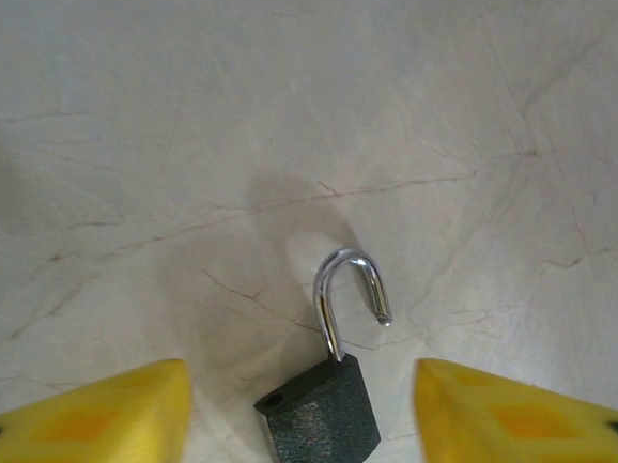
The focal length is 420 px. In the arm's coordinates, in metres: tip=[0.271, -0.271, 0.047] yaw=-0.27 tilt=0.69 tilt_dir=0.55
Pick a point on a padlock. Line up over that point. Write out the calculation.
Padlock: pixel (319, 421)
Spot straight below the gripper: (253, 355)
Offset right in the image: about 0.013 m
Offset up in the image: about -0.017 m
Image right, in the arm's axes = (cos(yaw), sin(yaw)) = (cos(-0.27), sin(-0.27)) = (0.964, -0.267)
Image up, in the arm's axes = (-sin(yaw), cos(yaw)) = (0.267, 0.964)
Move = offset right * image right + offset up * image up = 0.013 * (0.964, -0.267) + (-0.017) * (0.267, 0.964) = (0.008, -0.020) m
Goal = tip + move = (0.271, -0.271) + (0.008, -0.020) = (0.279, -0.291) m
Distance to move = sqrt(0.008^2 + (-0.020)^2) = 0.022 m
Lined up before moving (within 0.02 m)? 0.022 >= 0.02, so no
